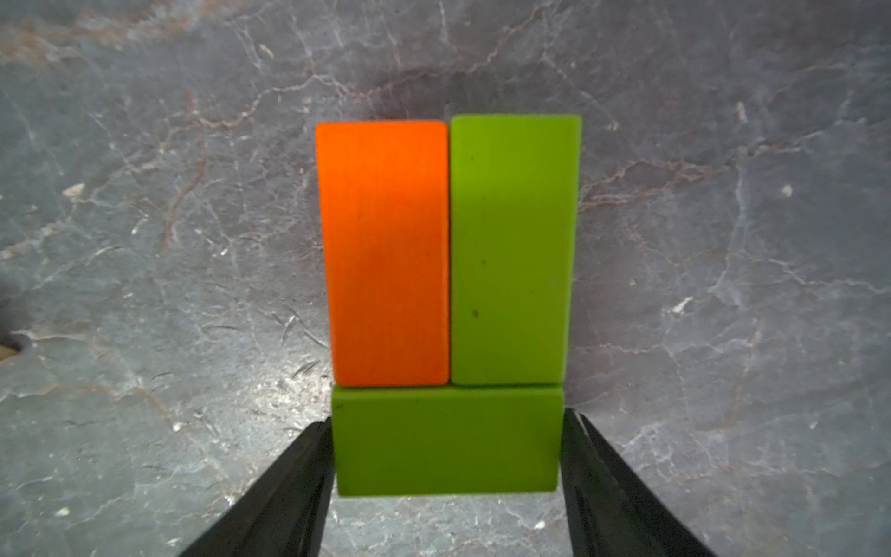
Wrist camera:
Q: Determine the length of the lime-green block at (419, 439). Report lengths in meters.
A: ~0.062m
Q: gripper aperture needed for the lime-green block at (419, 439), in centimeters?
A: ~3.0cm
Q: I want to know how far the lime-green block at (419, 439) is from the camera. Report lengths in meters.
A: ~0.085m
